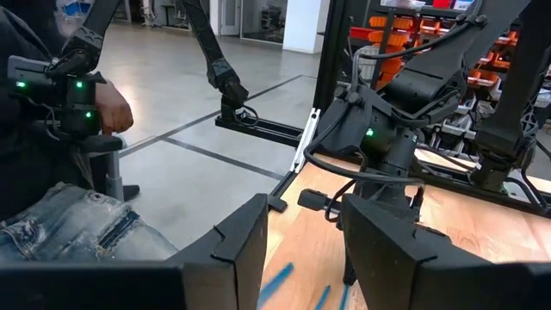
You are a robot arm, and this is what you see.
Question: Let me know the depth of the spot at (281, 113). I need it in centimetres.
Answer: 318.2 cm

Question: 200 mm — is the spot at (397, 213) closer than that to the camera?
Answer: no

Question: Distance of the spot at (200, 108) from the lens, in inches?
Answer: 129.4 in

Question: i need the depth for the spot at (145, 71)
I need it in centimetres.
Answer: 455.7 cm

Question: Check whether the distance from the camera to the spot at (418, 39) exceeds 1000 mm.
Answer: yes

